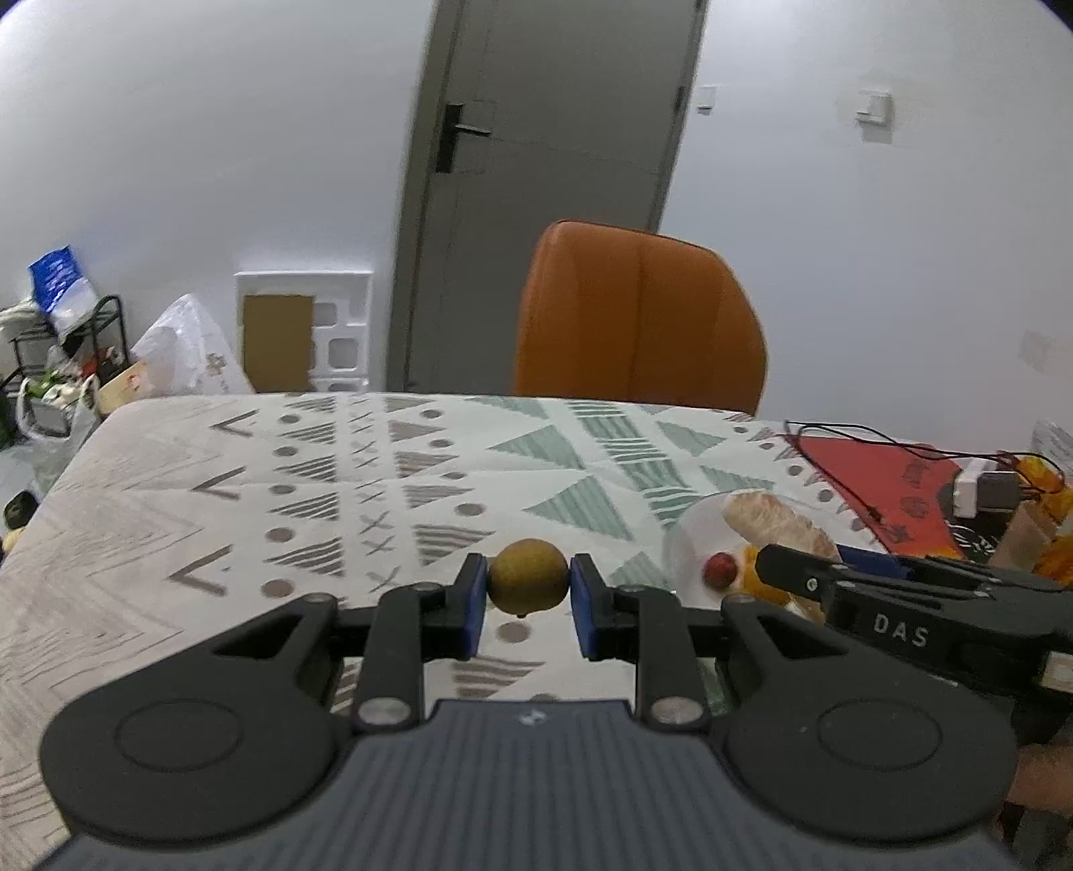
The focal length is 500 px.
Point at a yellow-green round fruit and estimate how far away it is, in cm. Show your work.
Position in the image: (527, 575)
Endpoints: (528, 539), (528, 613)
Size in pixels = 613 − 539 = 74 px
Physical size ≈ 2.2 cm
Distance from the camera = focal length × physical size / size in pixels = 500 × 2.2 / 74 = 14.9 cm
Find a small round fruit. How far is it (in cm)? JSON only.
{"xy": [721, 569], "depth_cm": 30.1}
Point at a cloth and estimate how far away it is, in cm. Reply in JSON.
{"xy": [199, 512], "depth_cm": 27.7}
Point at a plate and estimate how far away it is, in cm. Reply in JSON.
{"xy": [702, 533], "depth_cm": 31.9}
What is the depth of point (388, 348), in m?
1.635
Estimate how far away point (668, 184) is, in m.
1.554
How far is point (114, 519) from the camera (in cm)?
24.9
